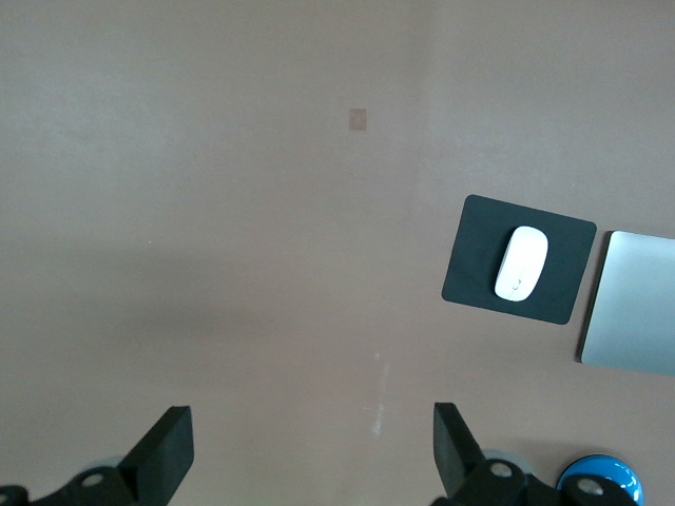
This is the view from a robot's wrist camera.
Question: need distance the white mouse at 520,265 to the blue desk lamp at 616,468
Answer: 15.0 inches

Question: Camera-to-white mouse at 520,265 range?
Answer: 23.3 inches

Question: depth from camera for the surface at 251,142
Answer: 22.6 inches

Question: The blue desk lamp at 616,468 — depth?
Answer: 25.7 inches

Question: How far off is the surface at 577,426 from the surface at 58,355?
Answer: 32.3 inches

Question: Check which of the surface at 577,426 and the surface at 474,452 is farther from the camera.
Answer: the surface at 577,426

